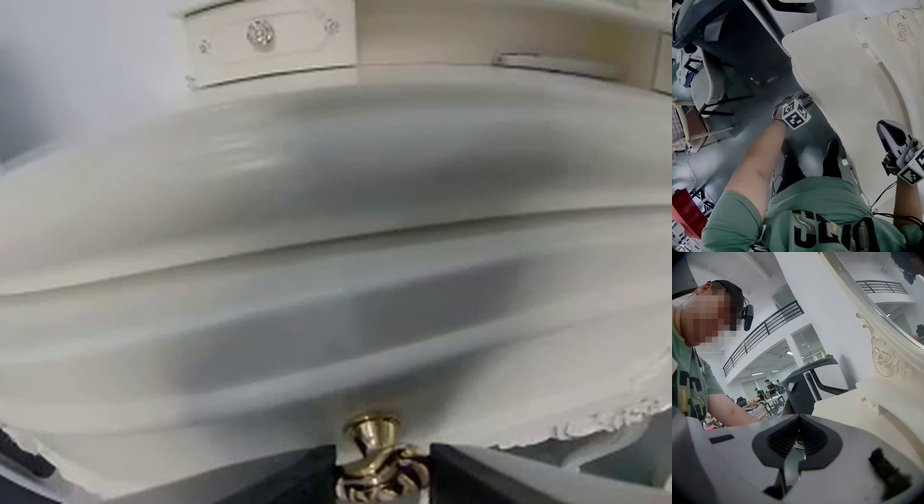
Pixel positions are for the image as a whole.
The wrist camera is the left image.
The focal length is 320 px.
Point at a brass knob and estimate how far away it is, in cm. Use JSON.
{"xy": [374, 460], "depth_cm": 8.5}
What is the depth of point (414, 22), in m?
0.32
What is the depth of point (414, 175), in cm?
6.5
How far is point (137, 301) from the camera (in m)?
0.07
